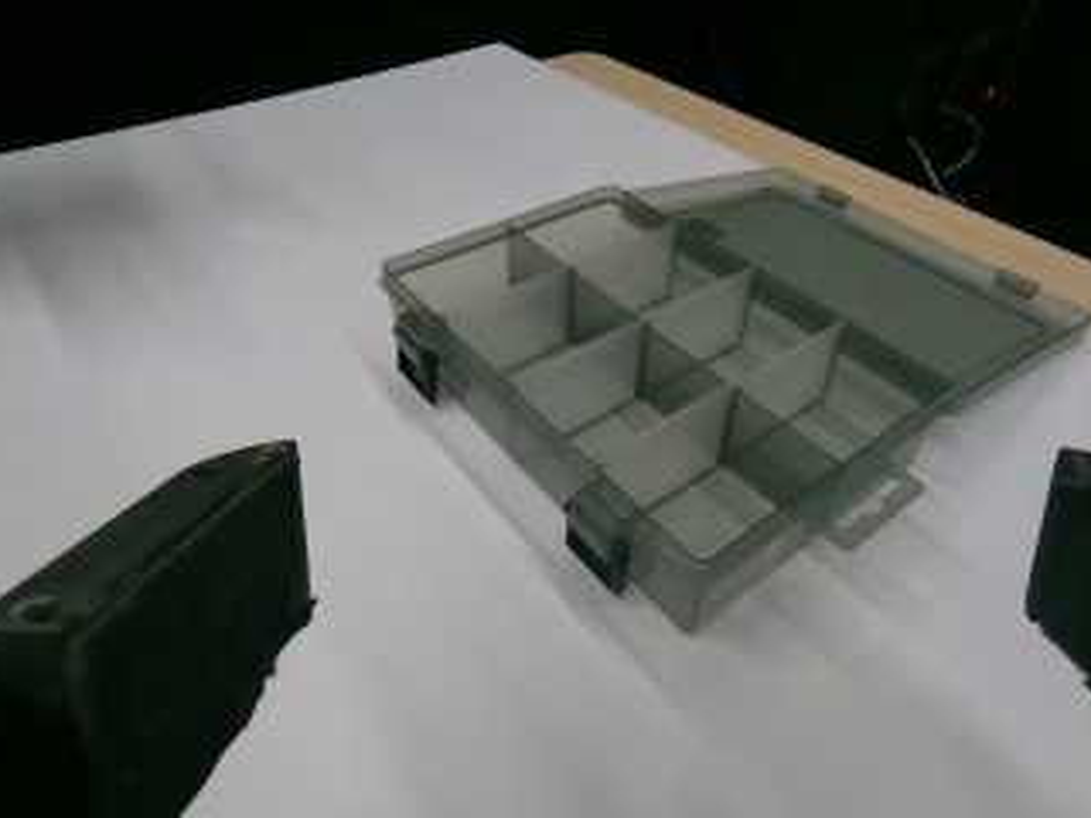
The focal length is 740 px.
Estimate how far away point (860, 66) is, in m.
1.174
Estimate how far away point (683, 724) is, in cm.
21.3
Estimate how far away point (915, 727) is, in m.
0.213
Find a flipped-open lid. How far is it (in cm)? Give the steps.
Location: (973, 318)
Opposite edges: (686, 184), (1023, 364)
Apparent size = sqrt((1023 - 686)**2 + (364 - 184)**2) = 382 px
Physical size ~ 19.2 cm
Distance from the camera = focal length * physical size / apparent size = 740 * 19.2 / 382 = 37.2 cm
